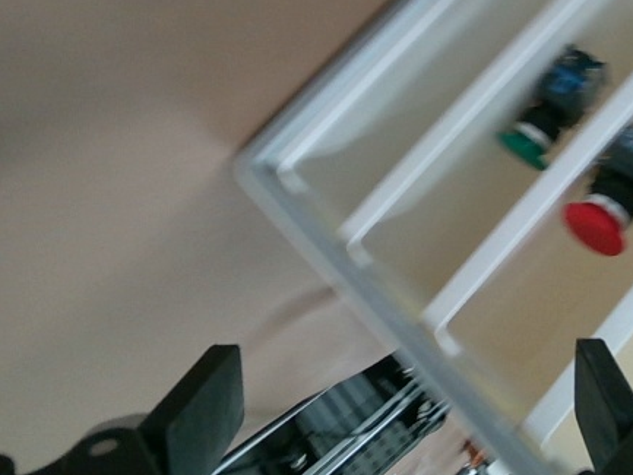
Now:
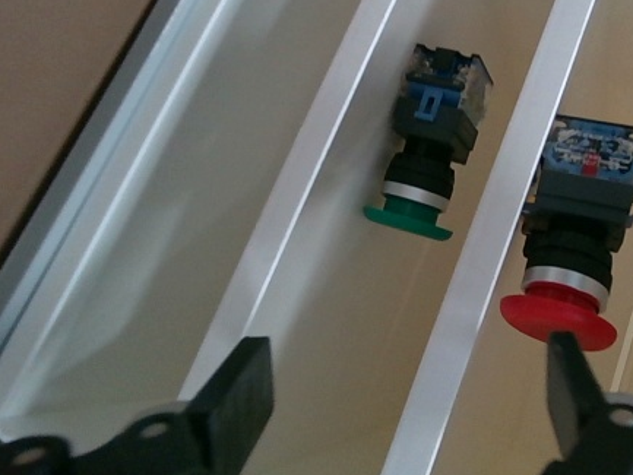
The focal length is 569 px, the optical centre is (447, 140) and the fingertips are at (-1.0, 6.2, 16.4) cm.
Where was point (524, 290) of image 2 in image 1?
[580, 203]
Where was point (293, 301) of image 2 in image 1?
[435, 177]
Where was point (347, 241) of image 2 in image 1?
[480, 152]
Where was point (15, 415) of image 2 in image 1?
[288, 167]
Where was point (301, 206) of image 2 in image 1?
[463, 122]
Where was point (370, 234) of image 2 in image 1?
[494, 154]
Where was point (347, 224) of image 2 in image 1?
[485, 140]
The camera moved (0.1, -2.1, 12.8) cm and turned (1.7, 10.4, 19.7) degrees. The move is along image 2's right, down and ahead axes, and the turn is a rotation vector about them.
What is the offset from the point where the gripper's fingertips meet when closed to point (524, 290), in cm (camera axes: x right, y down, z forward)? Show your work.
Match in image 1: (580, 203)
Lens distortion: small
Corrected for the turn = (580, 203) rotated by (-1.7, -10.4, -19.7) degrees = (492, 188)
Shift in y = 188 − 290 = -102 px
Pixels from centre = 188 − 140 = 48 px
Depth = (focal length × move down − pixels from centre × move ahead) / shift = (569 × (-2.1) − 48 × 12.8) / (-102) = (-1194.9 − 614.4) / (-102) = -1809.3 / (-102) = 17.7 cm
Right of the camera = (x − centre x) × depth / focal length = (524 − 447) × 17.7 / 569 = 2.4 cm
Down from the camera = (y − centre y) × depth / focal length = (290 − 140) × 17.7 / 569 = 4.7 cm
From the fingertips = (right, down, depth) − fingertips = (2.4, 4.7, 17.7) − (-1.0, 6.2, 16.4) = (3.4, -1.5, 1.3) cm
Would the fingertips close on that exact spot? maybe
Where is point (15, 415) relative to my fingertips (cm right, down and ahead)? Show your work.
Match in image 1: (288, 167)
Lens distortion: small
Corrected for the turn = (288, 167) rotated by (-1.7, -10.4, -19.7) degrees = (194, 260)
Shift in x = 194 − 15 = 179 px
Pixels from centre = 194 − 447 = -253 px
Depth = (focal length × move right − pixels from centre × move ahead) / shift = (569 × 0.1 − (-253) × 12.8) / 179 = (56.9 − (-3238.4)) / 179 = 3295.3 / 179 = 18.4 cm
Right of the camera ≈ -14.1 cm
Down from the camera ≈ 9.0 cm
From the fingertips = (right, down, depth) − fingertips = (-14.1, 9.0, 18.4) − (-1.0, 6.2, 16.4) = (-13.1, 2.8, 2.0) cm
Would the fingertips close on that exact spot? no
